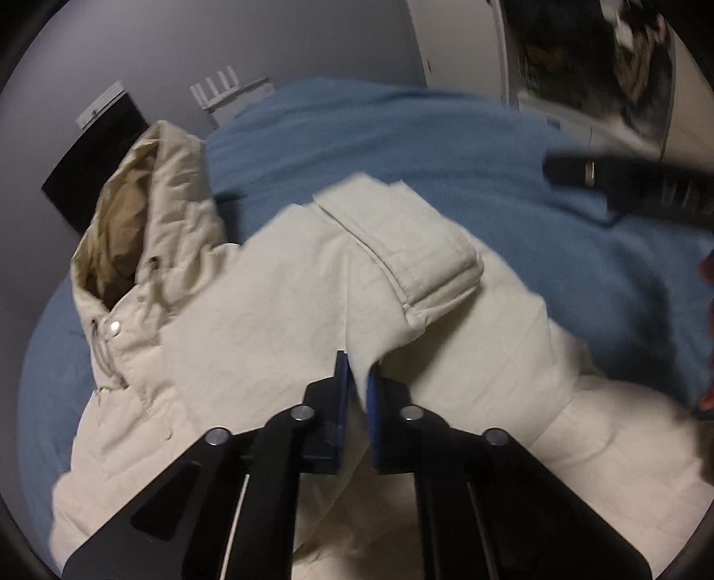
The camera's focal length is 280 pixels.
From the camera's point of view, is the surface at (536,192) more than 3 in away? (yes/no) yes
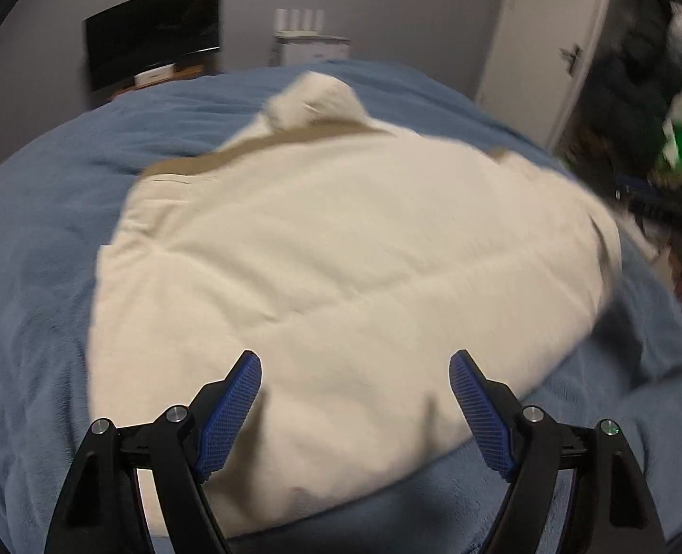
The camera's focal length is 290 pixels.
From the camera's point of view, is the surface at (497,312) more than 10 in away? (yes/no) no
